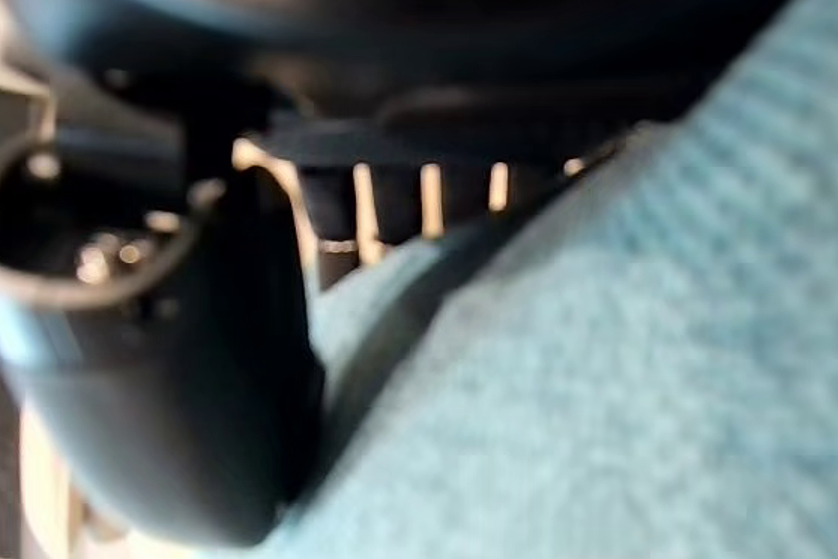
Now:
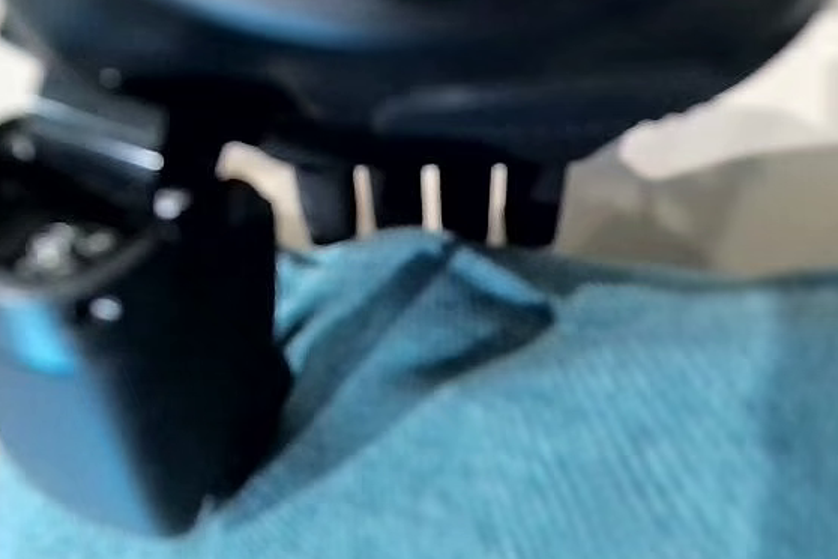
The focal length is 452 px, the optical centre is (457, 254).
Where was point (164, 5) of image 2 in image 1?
on the gripper
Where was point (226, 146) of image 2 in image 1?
on the gripper
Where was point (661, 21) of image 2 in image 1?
on the gripper
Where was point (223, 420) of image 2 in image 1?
on the gripper
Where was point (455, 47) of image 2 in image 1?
on the gripper
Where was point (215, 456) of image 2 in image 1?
on the gripper
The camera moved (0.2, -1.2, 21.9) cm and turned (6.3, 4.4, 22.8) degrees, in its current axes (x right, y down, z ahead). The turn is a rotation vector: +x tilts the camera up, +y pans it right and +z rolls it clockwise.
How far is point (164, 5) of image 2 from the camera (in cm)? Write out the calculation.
In image 1: it moves with the camera, so can't triangulate
Depth ≈ 4.2 cm
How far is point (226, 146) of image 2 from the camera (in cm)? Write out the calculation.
In image 1: it moves with the camera, so can't triangulate
Depth ≈ 5.6 cm
